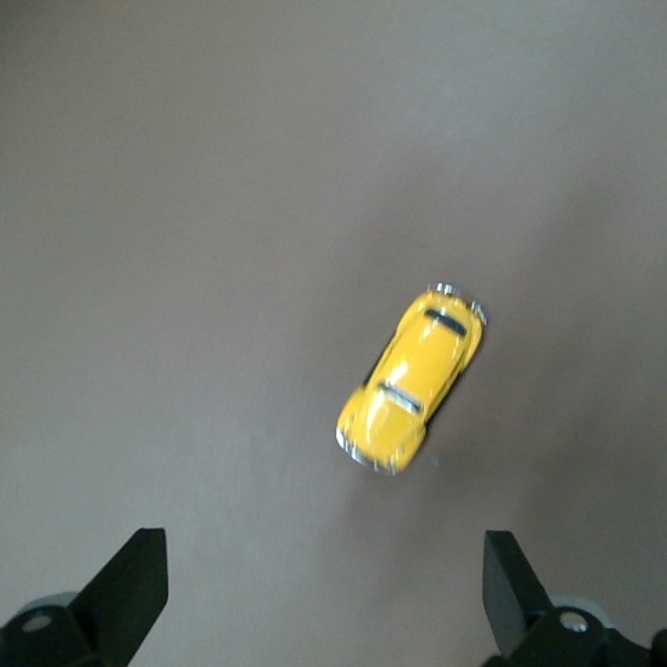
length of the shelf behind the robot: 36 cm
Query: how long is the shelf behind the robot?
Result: the shelf behind the robot is 36 cm long.
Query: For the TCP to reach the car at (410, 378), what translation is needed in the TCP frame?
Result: right by 3.6 cm, up by 3.0 cm, forward by 12.9 cm
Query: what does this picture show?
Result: a yellow toy car sits on a plain grey surface, with two black gripper fingers at the bottom edge of the view.
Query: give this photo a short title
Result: toy car below a gripper
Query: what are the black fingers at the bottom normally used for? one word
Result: gripping
